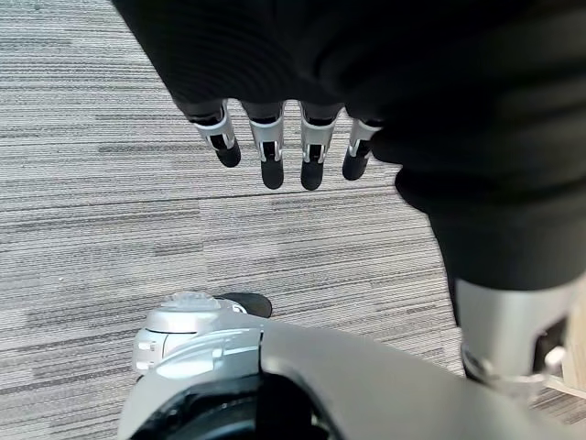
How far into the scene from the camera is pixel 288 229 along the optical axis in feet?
1.917

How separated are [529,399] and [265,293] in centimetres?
50.4

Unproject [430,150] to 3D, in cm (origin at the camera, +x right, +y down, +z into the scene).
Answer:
(2.7, -1.8, 5.9)

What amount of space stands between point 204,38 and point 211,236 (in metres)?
0.512

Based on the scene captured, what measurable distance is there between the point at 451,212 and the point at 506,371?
0.045 metres

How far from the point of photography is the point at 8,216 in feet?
1.582

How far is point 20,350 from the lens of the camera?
471 mm

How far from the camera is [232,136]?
5.84 inches

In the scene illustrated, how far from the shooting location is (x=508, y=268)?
0.203 ft

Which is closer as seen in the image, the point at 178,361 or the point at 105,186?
the point at 178,361

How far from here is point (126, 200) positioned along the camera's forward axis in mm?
528

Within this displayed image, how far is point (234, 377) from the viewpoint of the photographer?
3.98 inches

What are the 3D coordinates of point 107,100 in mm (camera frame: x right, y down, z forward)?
(-357, -257, 536)

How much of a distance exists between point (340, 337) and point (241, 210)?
0.492 metres

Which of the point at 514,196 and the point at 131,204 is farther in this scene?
the point at 131,204

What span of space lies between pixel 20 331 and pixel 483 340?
66.0 centimetres

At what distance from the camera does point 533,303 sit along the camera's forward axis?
63 millimetres

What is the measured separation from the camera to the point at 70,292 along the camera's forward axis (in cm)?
49.7

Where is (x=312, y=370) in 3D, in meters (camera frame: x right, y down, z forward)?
(0.004, 0.039, 0.085)

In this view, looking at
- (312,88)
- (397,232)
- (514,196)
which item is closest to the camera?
(514,196)

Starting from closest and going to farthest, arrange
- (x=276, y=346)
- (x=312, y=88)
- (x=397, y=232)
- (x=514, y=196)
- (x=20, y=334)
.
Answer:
(x=514, y=196) → (x=312, y=88) → (x=276, y=346) → (x=20, y=334) → (x=397, y=232)

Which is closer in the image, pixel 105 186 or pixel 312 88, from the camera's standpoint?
pixel 312 88

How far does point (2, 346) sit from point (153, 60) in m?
0.635
